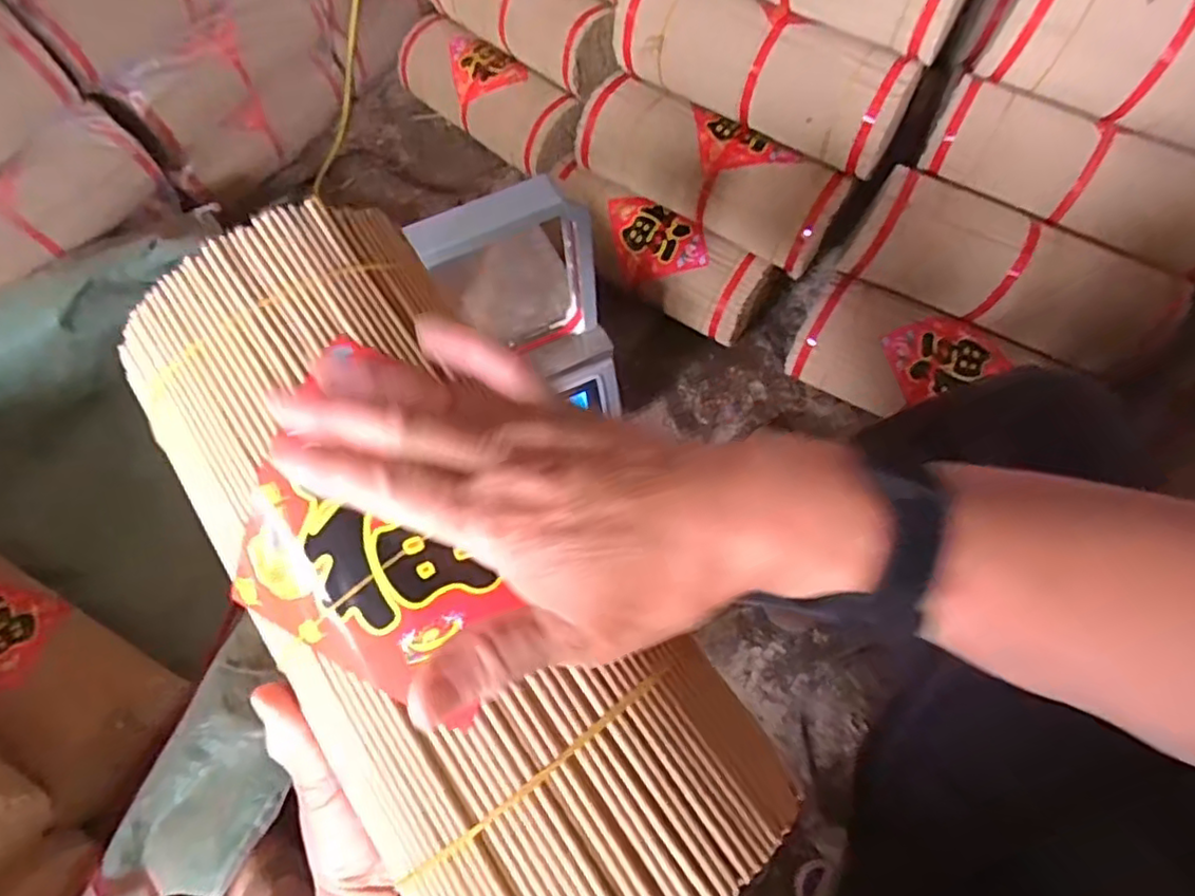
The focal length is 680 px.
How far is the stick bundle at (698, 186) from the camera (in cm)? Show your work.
Edges: (583, 108), (825, 228)
True size ≈ 32.5 cm
Size in the image = √((825 − 583)² + (228 − 108)²) = 270 px
Distance from the camera = focal length × true size / size in the image = 680 × 32.5 / 270 = 81.9 cm
